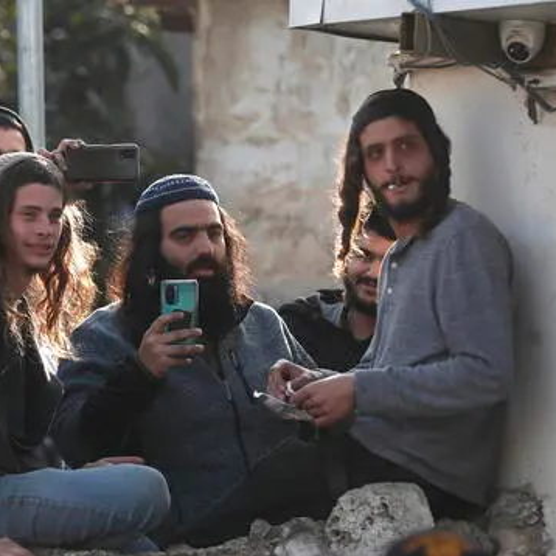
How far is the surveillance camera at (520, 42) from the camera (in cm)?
1011.7
